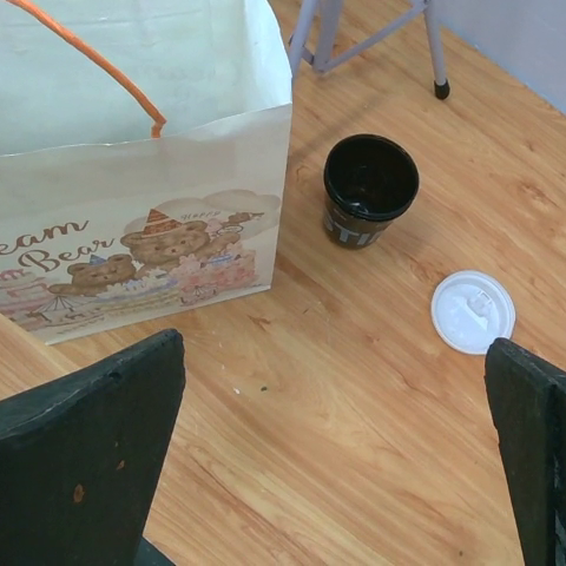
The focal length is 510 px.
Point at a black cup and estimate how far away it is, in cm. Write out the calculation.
Position in the image: (370, 170)
Edges: (372, 135), (372, 242)
Span in the image = 242 - 135 = 107 px
Real span ≈ 10.4 cm
Depth = focal length × real span / span in the image = 510 × 10.4 / 107 = 49.6 cm
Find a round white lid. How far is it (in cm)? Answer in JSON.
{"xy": [471, 301], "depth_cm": 55.4}
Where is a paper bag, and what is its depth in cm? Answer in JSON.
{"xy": [103, 226], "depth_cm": 31.3}
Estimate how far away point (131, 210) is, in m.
0.306
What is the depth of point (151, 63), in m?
0.346
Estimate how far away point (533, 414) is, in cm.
10.6
